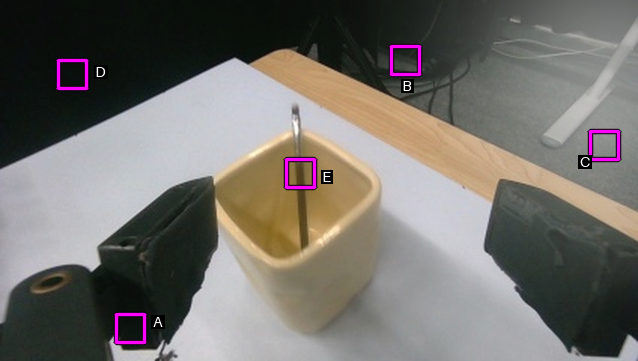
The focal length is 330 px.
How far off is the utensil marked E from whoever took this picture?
It's about 216 mm away.
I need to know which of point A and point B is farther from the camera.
Point B, I'd say.
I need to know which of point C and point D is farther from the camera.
I think point C.
